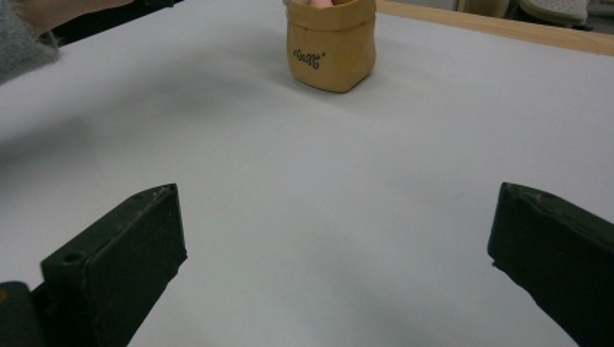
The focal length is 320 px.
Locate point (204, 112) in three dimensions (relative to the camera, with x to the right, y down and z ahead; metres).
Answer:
(-0.097, -0.058, 0.300)

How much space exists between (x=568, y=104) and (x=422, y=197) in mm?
151

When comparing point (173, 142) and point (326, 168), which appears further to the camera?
point (173, 142)

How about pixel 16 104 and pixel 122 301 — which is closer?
pixel 122 301

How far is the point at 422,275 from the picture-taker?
160mm

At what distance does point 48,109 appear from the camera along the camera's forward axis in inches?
13.62

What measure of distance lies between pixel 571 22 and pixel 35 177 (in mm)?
1969

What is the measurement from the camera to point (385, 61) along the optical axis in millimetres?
322

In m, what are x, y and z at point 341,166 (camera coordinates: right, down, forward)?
(0.024, -0.004, 0.223)

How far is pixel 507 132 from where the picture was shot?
0.23 meters

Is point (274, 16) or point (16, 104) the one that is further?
point (274, 16)

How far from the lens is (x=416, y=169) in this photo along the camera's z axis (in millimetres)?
212

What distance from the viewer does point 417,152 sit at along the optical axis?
0.733ft

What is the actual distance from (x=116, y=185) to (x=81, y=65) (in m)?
0.29

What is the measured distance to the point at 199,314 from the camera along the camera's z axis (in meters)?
0.16

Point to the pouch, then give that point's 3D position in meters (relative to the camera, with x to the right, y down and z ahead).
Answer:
[330,44], at (0.020, -0.106, 0.258)

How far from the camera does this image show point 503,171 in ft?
0.66

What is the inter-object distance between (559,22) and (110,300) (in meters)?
2.00
